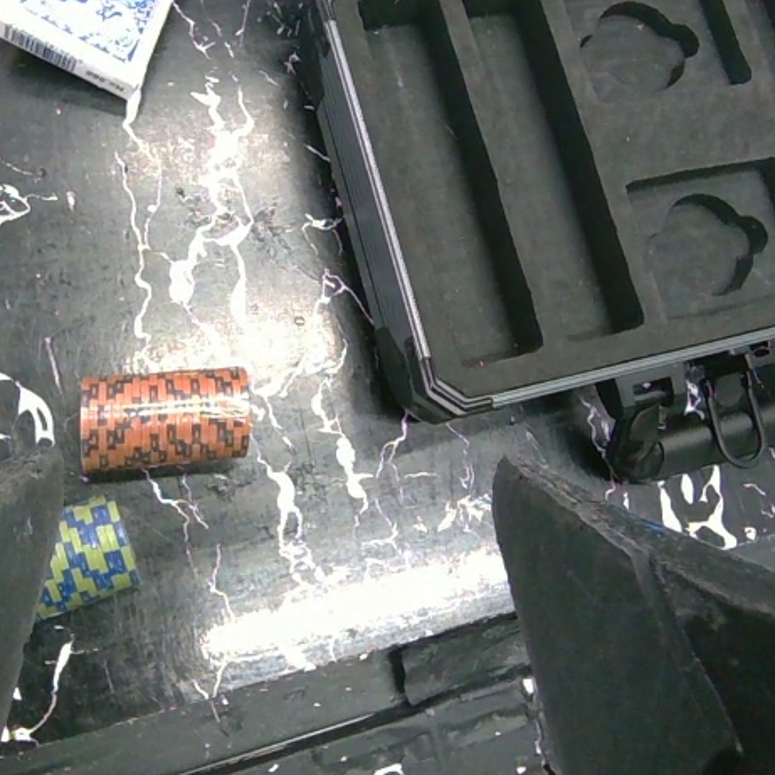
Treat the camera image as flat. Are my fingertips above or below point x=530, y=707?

above

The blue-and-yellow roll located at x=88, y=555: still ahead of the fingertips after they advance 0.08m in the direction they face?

no

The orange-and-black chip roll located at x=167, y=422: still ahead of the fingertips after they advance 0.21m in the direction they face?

no

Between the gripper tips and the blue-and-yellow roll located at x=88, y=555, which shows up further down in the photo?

the blue-and-yellow roll located at x=88, y=555

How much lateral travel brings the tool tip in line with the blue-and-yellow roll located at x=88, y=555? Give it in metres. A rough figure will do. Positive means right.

-0.07

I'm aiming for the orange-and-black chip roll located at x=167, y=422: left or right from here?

left

